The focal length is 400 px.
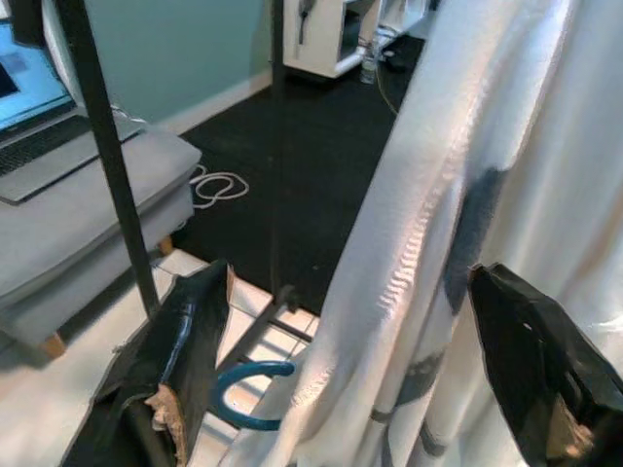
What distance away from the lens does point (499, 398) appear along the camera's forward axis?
8.7 cm

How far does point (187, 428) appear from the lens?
0.070 m

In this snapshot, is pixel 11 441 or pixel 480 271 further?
pixel 11 441

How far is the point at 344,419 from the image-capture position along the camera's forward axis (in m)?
0.120

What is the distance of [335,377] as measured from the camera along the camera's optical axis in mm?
115

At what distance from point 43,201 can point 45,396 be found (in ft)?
1.356

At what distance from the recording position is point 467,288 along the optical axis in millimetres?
98

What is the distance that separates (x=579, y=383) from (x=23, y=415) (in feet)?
3.353

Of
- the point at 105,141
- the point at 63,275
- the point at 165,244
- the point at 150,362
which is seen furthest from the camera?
the point at 165,244

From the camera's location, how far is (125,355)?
0.071 meters

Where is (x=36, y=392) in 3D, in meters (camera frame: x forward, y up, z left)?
(0.820, -0.345, 0.580)

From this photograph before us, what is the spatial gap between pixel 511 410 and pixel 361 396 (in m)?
0.046

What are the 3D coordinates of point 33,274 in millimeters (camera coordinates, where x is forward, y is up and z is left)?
(673, -79, 481)

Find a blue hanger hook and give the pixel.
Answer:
[257, 423]

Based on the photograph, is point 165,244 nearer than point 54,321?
No

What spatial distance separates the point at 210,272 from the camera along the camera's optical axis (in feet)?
0.331

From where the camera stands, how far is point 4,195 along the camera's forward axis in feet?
2.362
